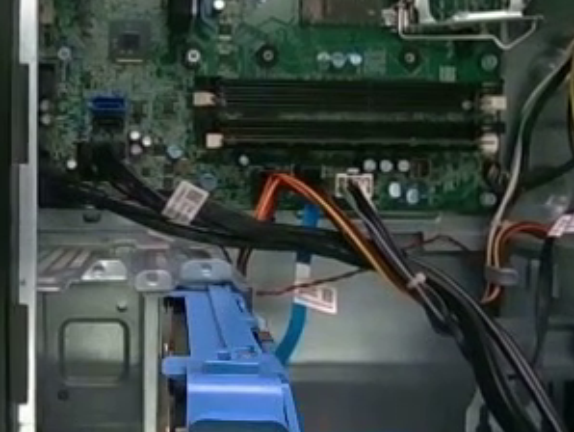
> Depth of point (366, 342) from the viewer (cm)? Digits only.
43.4
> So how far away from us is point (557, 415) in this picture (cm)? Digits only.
32.9
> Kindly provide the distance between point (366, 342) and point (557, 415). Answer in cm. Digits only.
12.4
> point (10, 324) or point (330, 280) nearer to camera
point (10, 324)
